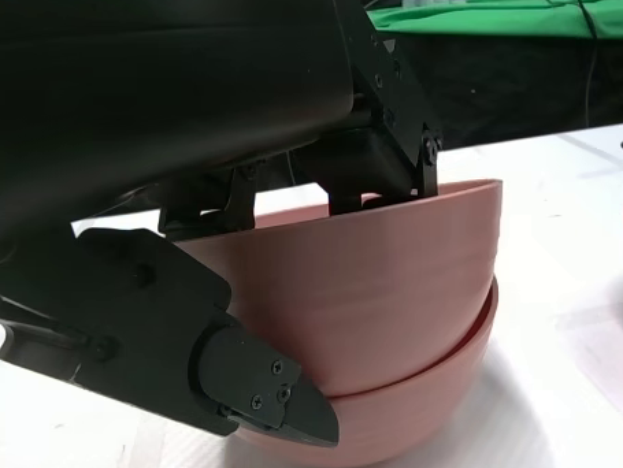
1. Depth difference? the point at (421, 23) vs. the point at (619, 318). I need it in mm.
574 mm
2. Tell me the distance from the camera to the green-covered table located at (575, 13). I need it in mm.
832 mm
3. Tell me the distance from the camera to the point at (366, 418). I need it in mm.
149 mm
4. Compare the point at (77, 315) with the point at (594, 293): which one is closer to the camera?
The point at (77, 315)
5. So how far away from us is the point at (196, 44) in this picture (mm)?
68 mm
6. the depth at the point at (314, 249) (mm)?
122 mm
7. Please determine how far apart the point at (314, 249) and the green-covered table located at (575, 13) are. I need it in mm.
896 mm
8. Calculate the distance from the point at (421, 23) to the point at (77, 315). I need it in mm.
841 mm
